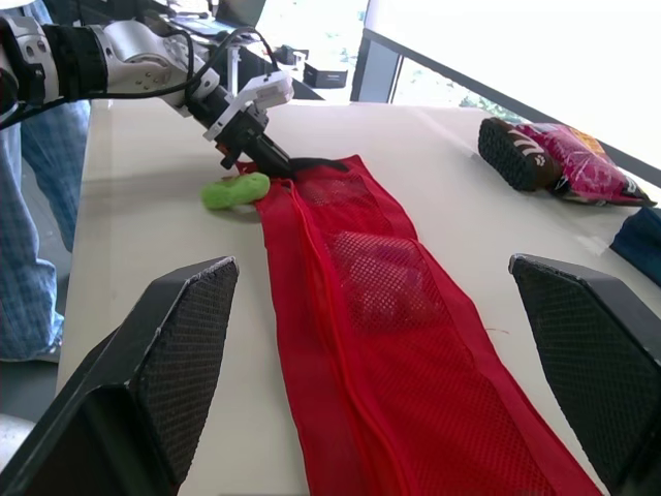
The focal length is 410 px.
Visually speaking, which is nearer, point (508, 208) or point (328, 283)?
point (328, 283)

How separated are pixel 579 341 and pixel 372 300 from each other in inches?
10.62

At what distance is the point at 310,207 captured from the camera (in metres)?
0.446

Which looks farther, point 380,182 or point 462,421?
point 380,182

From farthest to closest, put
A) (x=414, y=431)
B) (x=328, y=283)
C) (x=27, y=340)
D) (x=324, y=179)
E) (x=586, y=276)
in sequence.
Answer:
(x=27, y=340), (x=324, y=179), (x=328, y=283), (x=414, y=431), (x=586, y=276)

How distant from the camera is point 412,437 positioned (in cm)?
25.1

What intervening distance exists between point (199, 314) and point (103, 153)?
19.46 inches

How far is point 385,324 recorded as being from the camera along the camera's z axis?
0.327 meters

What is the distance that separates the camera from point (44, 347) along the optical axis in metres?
0.908

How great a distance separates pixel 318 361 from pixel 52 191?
0.924 metres

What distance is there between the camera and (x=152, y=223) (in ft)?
1.320

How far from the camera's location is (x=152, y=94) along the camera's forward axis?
16.10 inches

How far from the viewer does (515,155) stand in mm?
583

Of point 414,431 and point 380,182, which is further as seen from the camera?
point 380,182

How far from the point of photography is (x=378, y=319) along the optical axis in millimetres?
330

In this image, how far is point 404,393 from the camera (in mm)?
279

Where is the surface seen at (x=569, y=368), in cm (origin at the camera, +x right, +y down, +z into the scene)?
(4.7, 2.4, 7.9)

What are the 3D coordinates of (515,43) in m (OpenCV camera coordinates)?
(0.429, -0.470, 0.932)

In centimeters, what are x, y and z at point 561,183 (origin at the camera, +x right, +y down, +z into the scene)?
(32.8, -8.9, 57.1)

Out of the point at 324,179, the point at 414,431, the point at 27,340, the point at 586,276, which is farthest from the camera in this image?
the point at 27,340

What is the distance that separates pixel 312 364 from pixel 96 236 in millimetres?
247

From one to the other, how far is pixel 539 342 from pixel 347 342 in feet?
0.724

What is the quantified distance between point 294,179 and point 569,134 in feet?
1.474
